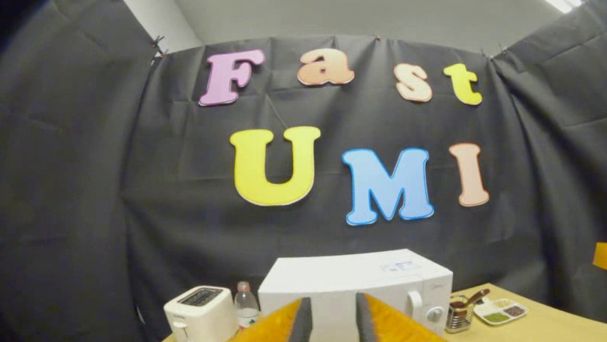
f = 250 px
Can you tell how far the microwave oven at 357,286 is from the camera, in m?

The depth is 0.446 m.

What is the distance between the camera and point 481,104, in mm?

It's about 1028 mm away.

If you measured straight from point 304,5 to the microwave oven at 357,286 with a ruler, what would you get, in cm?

It's about 261.4 cm.

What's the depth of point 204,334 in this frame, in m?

About 0.459 m from the camera.

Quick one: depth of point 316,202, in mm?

Approximately 899 mm.

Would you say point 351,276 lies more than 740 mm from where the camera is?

no

